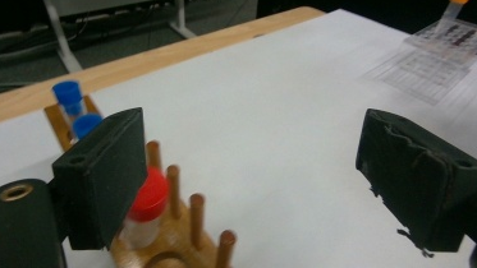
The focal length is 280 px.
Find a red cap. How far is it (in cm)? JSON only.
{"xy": [150, 202], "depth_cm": 15.9}
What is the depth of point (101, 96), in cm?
36.9
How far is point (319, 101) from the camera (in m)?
0.389
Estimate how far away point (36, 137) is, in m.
0.307
